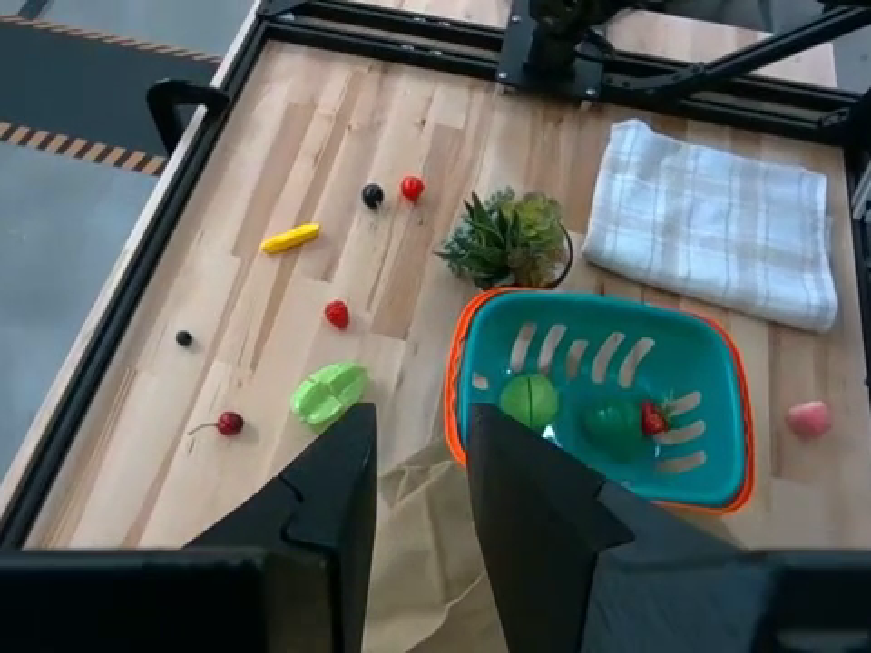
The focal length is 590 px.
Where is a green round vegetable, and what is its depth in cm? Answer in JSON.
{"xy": [528, 401], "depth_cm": 52.4}
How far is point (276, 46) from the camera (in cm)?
77.1
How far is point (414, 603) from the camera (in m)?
0.45
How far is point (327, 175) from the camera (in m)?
0.68
